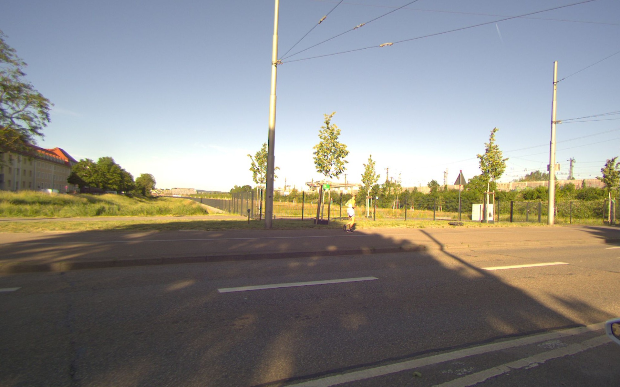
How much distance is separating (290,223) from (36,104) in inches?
1100

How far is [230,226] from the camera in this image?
11.9m

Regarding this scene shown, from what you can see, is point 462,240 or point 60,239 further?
point 462,240

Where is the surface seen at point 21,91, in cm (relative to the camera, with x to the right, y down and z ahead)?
(-2346, -811, 2566)

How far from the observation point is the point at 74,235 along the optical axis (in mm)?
8452

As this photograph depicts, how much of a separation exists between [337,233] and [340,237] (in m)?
0.91

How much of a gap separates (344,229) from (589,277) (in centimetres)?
780

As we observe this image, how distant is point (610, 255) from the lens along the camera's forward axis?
379 inches

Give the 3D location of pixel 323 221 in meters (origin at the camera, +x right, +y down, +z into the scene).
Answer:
(0.52, 1.14, 14.69)

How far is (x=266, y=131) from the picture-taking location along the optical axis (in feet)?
43.7

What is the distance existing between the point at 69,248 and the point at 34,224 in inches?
159

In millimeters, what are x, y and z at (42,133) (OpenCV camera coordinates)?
(-24798, -5550, 29175)

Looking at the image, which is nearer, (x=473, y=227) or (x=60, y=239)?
(x=60, y=239)

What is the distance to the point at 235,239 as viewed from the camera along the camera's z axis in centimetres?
939

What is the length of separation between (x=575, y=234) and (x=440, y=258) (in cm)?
1160

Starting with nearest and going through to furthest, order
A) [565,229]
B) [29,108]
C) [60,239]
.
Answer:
[60,239] → [565,229] → [29,108]

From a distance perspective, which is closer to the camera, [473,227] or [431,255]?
[431,255]

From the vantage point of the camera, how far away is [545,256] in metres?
9.02

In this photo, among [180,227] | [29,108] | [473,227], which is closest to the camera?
[180,227]

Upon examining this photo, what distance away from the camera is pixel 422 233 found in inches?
500

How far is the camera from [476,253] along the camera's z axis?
31.1ft

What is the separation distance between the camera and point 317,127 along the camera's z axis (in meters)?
16.1

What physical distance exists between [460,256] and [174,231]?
8658 millimetres
